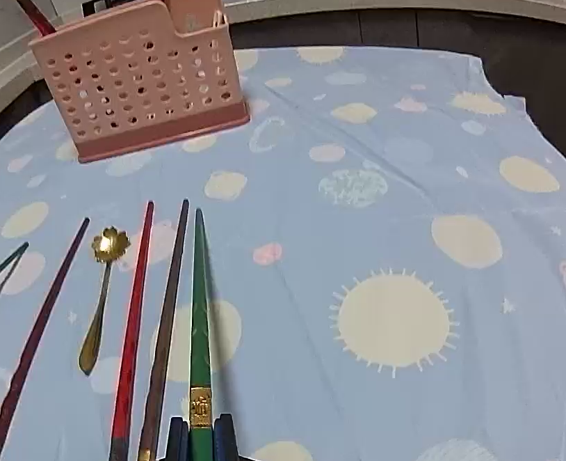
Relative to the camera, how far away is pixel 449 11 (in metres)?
0.76

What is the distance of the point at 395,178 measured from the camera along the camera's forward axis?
0.32 meters

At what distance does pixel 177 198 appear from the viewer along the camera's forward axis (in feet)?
1.09

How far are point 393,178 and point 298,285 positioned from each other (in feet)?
0.42

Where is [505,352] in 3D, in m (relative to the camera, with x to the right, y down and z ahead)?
(0.118, 0.055, 0.196)

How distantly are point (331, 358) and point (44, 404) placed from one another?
0.16 metres

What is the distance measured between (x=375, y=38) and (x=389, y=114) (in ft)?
1.62

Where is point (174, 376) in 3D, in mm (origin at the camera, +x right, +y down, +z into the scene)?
(-55, 74, 205)

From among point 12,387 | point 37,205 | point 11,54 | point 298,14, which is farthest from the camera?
point 11,54

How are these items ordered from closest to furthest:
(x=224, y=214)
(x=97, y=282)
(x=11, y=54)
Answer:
(x=97, y=282)
(x=224, y=214)
(x=11, y=54)

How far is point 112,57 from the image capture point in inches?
14.14

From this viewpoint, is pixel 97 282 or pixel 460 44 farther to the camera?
pixel 460 44

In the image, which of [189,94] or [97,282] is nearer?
[97,282]

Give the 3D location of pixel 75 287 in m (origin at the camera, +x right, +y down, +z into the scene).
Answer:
(-0.140, 0.036, 0.268)

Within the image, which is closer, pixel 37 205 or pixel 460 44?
pixel 37 205

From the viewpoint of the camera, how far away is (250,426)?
180mm

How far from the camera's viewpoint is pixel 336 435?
173 mm

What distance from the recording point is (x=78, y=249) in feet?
0.98

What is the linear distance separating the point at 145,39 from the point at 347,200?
0.753 feet

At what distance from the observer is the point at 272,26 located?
782 mm

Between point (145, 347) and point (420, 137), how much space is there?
28.9cm

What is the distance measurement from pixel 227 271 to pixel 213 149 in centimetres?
16.5

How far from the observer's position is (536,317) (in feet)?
0.69
